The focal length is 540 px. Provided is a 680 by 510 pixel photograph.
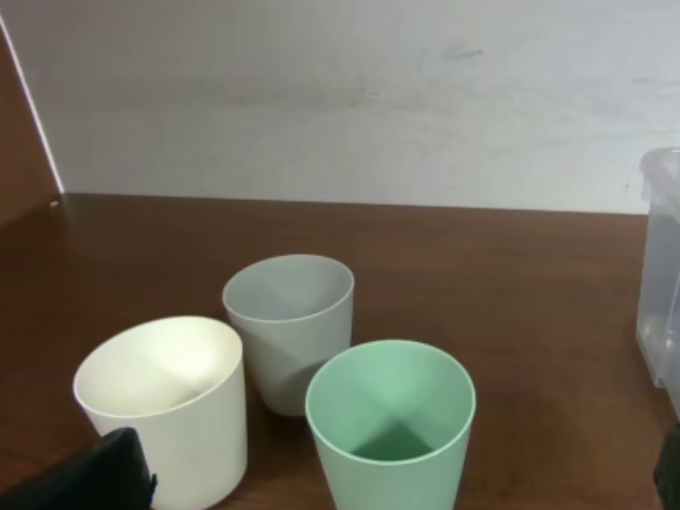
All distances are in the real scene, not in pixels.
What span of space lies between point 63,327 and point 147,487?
16.20 inches

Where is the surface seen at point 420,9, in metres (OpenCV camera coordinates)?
(0.082, -0.250, 0.542)

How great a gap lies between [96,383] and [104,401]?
0.010m

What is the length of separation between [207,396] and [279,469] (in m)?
0.085

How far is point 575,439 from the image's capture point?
11.92 inches

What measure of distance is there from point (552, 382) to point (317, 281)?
0.173 metres

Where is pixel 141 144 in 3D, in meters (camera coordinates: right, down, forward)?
(-0.242, -0.136, 0.700)

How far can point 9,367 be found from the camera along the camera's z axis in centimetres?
42.5

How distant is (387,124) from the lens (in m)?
0.605

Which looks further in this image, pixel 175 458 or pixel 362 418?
pixel 362 418

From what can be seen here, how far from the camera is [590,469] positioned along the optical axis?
0.283m

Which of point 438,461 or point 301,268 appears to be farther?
point 301,268

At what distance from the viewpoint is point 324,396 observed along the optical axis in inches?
10.22

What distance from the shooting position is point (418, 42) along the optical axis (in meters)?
0.556

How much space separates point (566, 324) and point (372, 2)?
14.79 inches

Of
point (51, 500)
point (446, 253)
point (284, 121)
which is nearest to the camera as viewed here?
point (51, 500)

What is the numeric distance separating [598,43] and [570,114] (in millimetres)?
73

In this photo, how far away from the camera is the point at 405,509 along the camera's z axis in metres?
0.228

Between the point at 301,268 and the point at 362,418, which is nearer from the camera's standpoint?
the point at 362,418

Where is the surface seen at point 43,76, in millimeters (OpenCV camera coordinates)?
(-351, -214, 693)

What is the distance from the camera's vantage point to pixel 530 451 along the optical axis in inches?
11.79

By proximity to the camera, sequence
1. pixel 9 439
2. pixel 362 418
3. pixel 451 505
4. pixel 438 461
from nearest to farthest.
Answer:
1. pixel 438 461
2. pixel 451 505
3. pixel 362 418
4. pixel 9 439

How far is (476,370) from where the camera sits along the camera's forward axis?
1.206 feet
